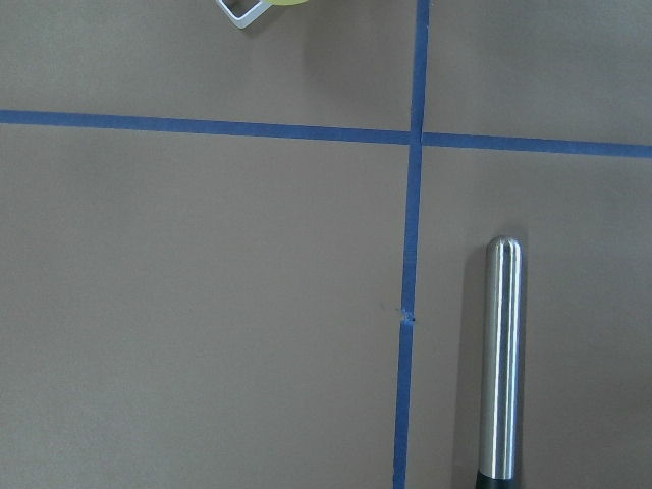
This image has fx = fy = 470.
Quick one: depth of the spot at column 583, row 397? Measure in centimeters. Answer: 36.3 centimeters
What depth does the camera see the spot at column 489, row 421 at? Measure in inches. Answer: 13.7 inches
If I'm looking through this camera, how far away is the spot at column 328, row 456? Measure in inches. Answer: 14.1 inches
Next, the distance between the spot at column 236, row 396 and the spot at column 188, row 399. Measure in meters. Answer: 0.036 meters
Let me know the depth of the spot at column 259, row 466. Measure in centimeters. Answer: 35.6 centimeters
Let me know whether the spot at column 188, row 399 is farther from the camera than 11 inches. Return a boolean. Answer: true
